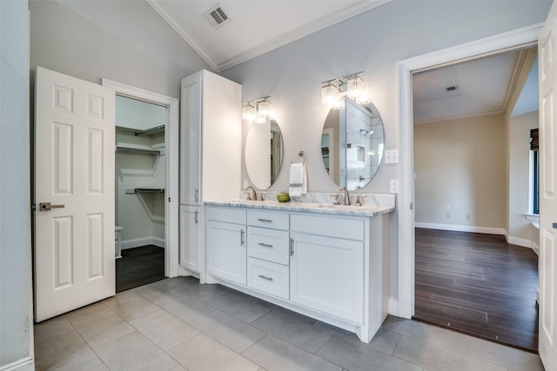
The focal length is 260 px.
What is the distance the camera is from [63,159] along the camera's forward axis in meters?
2.22

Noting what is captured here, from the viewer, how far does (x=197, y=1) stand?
279 cm

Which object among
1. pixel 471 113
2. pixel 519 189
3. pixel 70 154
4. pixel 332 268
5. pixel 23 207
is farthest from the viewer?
pixel 471 113

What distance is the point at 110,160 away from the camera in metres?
2.54

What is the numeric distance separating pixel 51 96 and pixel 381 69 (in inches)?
111

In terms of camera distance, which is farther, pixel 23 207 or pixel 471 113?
pixel 471 113

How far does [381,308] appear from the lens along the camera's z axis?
2.02 metres

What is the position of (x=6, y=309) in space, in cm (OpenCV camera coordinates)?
(-139, 64, 132)

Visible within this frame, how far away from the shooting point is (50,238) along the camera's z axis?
2143 mm

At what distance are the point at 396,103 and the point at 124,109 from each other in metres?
4.11

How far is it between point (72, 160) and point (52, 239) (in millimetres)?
689

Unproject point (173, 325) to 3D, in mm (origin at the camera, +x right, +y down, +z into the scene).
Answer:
(-826, 1104, 2027)

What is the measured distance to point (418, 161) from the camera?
631cm

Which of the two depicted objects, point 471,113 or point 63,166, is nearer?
point 63,166

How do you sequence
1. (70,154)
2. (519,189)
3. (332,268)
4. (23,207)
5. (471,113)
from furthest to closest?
(471,113)
(519,189)
(70,154)
(332,268)
(23,207)

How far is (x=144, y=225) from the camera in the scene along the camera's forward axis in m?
4.54

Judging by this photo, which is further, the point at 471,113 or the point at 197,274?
the point at 471,113

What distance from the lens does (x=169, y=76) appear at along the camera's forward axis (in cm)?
309

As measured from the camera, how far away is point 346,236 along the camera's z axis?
185 centimetres

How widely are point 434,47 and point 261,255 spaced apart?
7.35 feet

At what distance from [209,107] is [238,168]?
0.80 meters

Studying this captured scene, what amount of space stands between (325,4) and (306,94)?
2.70ft

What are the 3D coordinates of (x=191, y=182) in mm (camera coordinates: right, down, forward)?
(-1023, -41, 3012)
